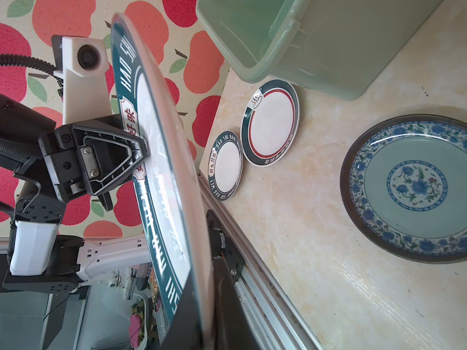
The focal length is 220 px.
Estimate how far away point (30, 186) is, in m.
0.284
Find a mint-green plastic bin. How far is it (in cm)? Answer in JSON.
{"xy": [312, 21], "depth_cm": 21.7}
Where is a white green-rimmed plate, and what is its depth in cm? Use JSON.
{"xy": [225, 159], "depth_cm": 62.4}
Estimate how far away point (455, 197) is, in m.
0.222
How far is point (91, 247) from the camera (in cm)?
47.6
